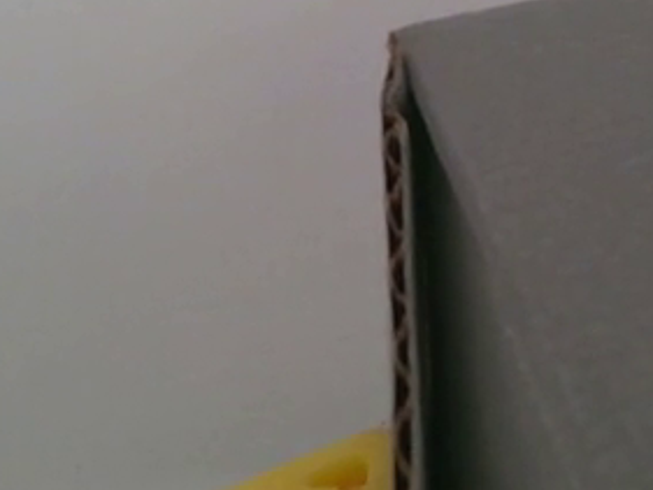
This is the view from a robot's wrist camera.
The surface at (5, 275) is how far from the camera? 0.188 m
Find the distance between the surface at (105, 22) and the camera. 0.204 m
How far back from the lens is the surface at (263, 270)? 0.194 m
